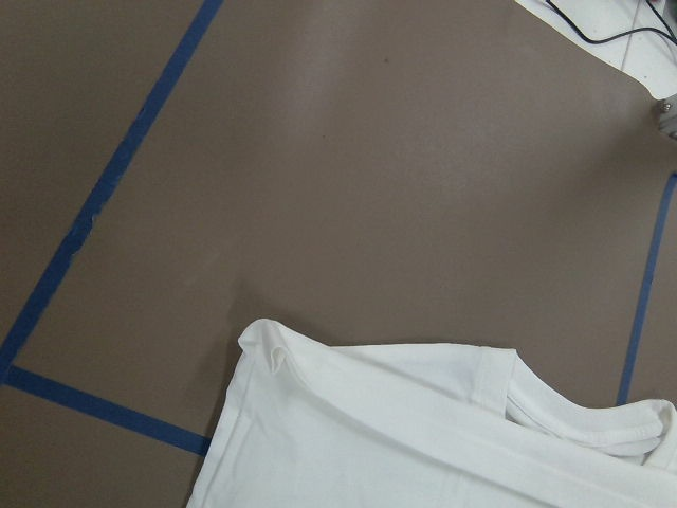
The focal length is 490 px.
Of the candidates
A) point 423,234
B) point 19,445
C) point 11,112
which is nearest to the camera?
point 19,445

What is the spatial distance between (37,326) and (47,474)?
75 millimetres

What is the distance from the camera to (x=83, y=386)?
0.854 ft

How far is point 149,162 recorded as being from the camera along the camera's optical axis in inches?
11.38

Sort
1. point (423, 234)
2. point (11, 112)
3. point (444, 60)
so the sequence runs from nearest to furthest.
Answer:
point (11, 112), point (423, 234), point (444, 60)

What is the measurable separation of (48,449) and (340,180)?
0.23m

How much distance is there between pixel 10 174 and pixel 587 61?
440mm

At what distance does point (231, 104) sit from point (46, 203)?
0.12 metres

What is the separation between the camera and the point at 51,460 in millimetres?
250

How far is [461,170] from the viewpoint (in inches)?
14.24

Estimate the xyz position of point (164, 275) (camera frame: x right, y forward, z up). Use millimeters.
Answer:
(-100, 282, -11)

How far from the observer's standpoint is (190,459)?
0.27 meters

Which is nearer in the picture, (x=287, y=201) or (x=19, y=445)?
(x=19, y=445)

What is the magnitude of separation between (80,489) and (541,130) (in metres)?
0.39

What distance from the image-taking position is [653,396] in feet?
1.28

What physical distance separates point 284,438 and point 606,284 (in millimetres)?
279

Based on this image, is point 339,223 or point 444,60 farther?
point 444,60

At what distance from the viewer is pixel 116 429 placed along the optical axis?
26.2 cm

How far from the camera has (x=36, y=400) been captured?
0.25 meters

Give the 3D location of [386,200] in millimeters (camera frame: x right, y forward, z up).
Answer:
(33, 337, 39)

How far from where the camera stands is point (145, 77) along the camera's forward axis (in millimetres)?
296

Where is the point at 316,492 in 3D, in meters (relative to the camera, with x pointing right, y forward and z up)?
(-0.013, 0.291, -0.139)

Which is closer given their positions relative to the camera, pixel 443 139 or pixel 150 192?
pixel 150 192
